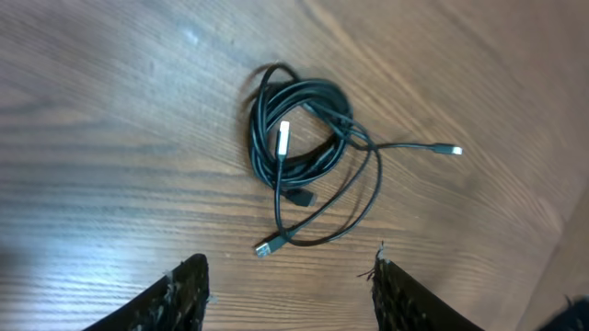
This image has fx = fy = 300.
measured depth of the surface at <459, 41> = 37.3cm.
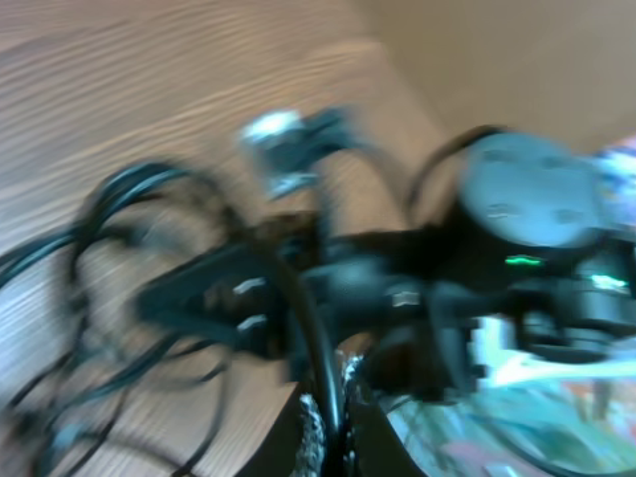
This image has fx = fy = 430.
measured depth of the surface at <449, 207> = 18.1cm.
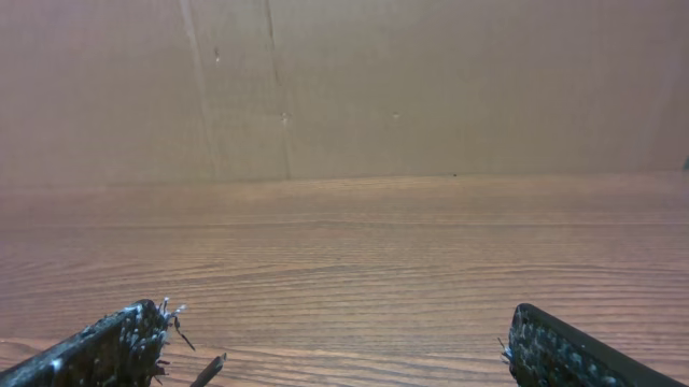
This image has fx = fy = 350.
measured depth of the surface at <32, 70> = 62.1cm.
